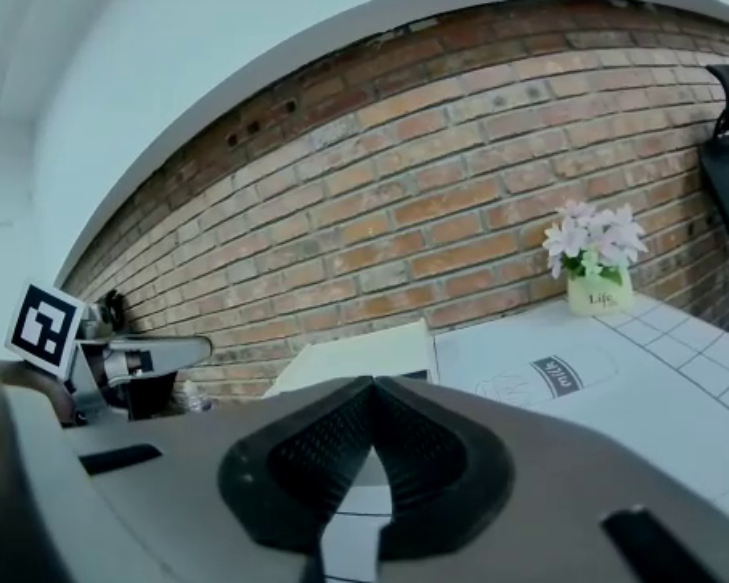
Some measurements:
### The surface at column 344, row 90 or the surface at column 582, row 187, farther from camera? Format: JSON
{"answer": "surface at column 344, row 90"}

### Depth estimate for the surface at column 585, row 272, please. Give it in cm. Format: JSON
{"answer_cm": 30.7}

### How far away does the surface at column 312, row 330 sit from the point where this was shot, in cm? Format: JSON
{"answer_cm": 62.0}

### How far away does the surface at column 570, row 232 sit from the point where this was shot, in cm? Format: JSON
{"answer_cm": 29.9}

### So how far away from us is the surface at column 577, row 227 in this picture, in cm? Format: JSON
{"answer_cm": 29.6}

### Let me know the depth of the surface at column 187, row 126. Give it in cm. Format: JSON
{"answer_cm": 45.8}

